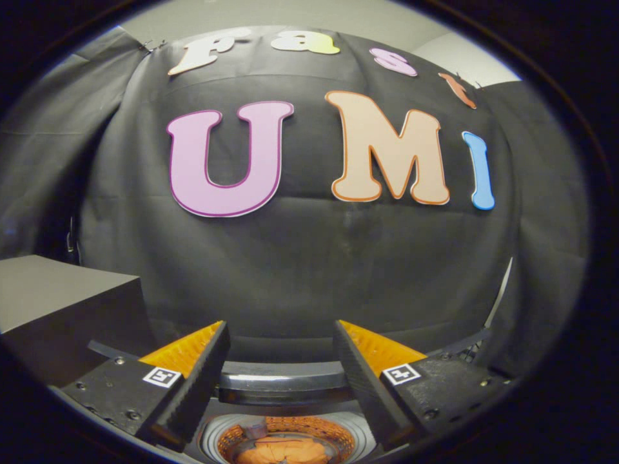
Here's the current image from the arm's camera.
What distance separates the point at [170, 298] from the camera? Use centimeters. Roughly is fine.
40 cm

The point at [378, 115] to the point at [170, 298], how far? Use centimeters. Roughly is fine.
71 cm

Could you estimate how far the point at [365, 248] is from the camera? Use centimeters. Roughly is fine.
43 cm

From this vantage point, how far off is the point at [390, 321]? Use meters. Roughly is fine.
0.45 m

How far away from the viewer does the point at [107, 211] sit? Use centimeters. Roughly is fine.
36 cm

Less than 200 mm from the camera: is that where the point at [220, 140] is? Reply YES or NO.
NO

